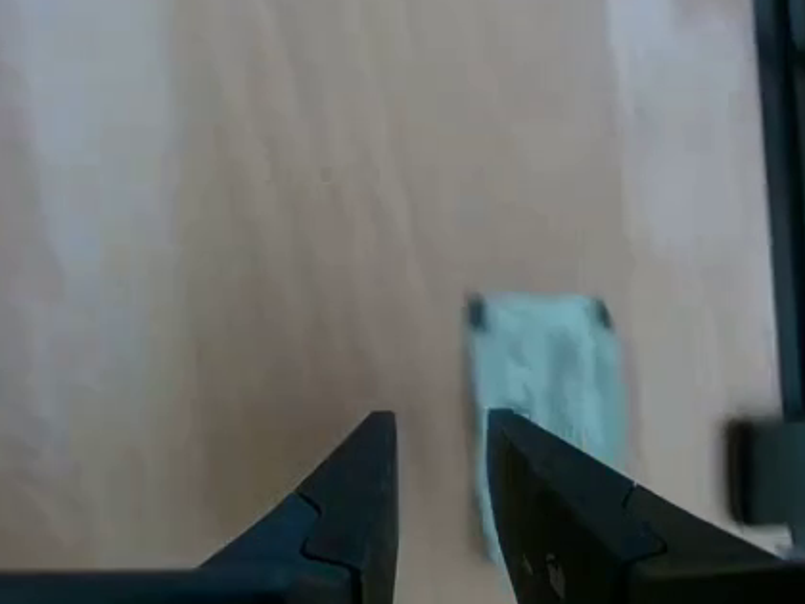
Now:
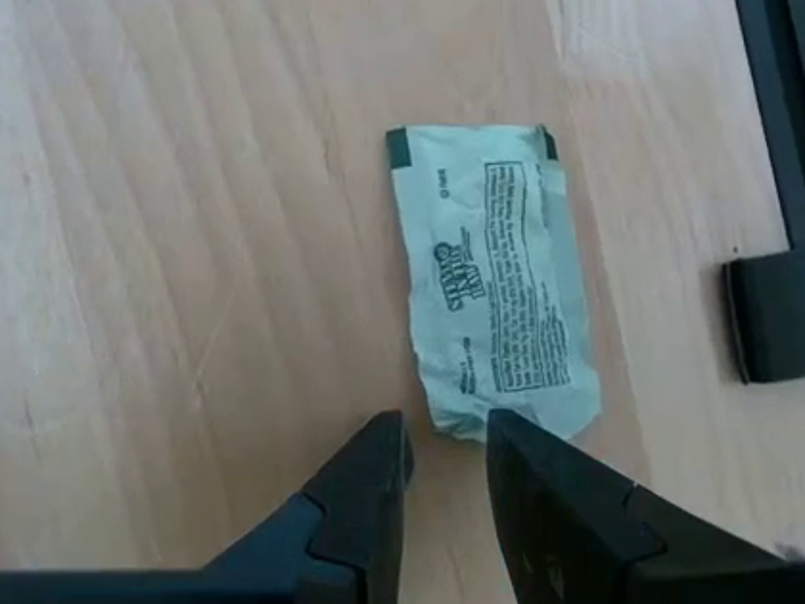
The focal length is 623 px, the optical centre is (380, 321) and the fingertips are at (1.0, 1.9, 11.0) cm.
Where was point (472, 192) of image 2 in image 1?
[537, 356]
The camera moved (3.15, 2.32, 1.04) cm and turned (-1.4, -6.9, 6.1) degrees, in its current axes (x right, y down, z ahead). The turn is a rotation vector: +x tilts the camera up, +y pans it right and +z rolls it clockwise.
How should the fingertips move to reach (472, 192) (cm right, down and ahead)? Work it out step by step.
Same point in image 1: (537, 356)
Lens distortion: small
Without the rotation = (537, 356) rotated by (1.4, 6.9, -6.1) degrees = (622, 320)
Disparity in x = 622 - 472 = 150 px
Pixels from centre = 622 - 380 = 242 px
Depth = (focal length · move right - pixels from centre · move ahead) / disparity = (623 · 3.15 - 242 · 1.04) / 150 = (1962.45 - 251.68) / 150 = 1710.77 / 150 = 11.4 cm
Right of the camera = (x - centre x) · depth / focal length = (472 - 380) · 11.4 / 623 = 1.7 cm
Down from the camera = (y - centre y) · depth / focal length = (192 - 321) · 11.4 / 623 = -2.4 cm
Offset = (right, down, depth) - fingertips = (1.7, -2.4, 11.4) - (1.0, 1.9, 11.0) = (0.7, -4.3, 0.4) cm
If I closed now, would that point be between the fingertips? no
